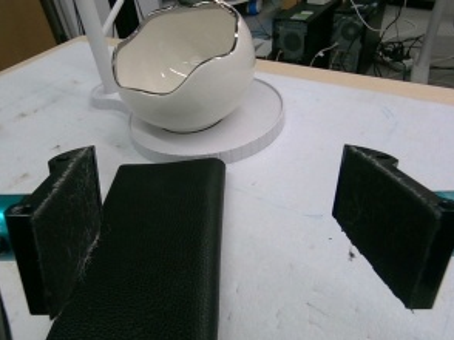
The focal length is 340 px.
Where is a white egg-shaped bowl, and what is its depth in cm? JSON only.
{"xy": [182, 62], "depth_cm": 36.1}
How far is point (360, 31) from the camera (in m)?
1.455
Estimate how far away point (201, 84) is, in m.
0.271
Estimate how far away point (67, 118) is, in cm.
42.3
